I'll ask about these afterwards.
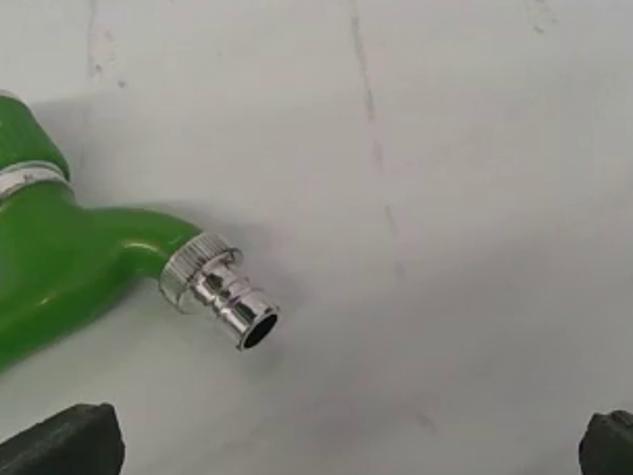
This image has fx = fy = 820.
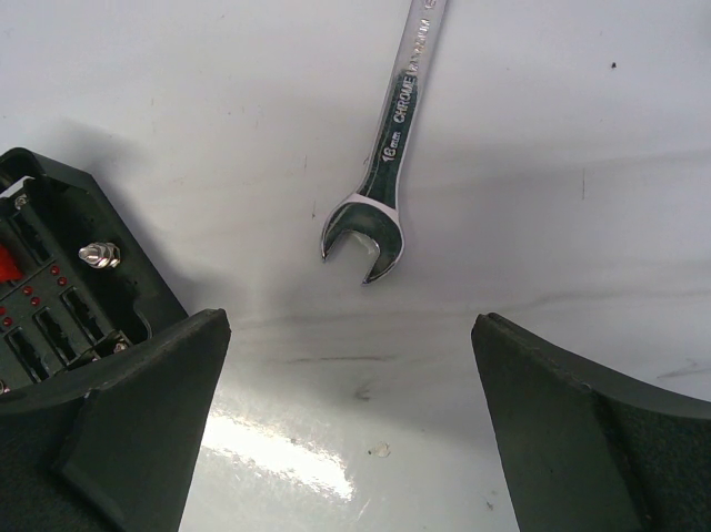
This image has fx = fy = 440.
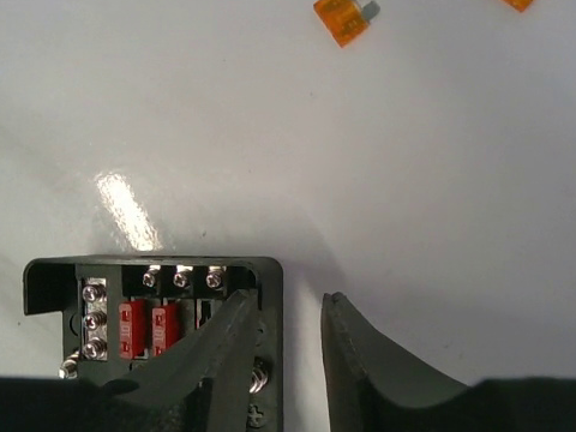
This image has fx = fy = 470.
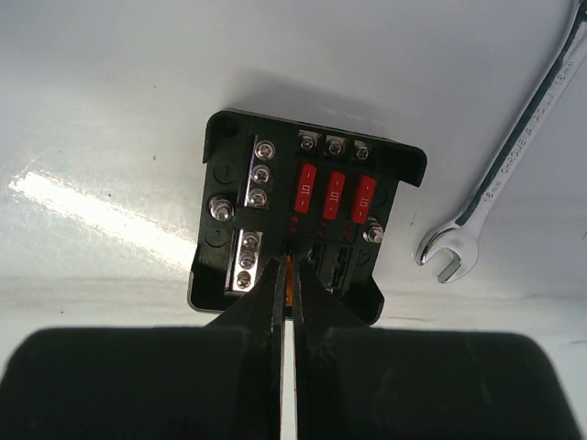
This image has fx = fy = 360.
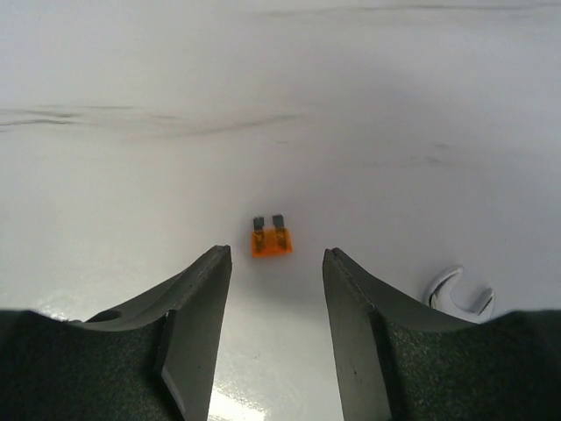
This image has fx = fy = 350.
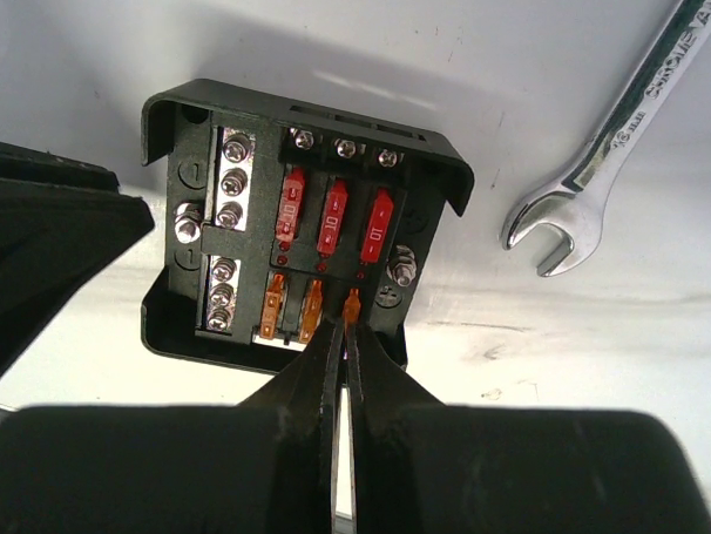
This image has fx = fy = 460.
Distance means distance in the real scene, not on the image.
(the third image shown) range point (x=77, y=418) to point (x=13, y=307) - 0.202 m
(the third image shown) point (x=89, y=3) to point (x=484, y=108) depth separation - 0.037 m
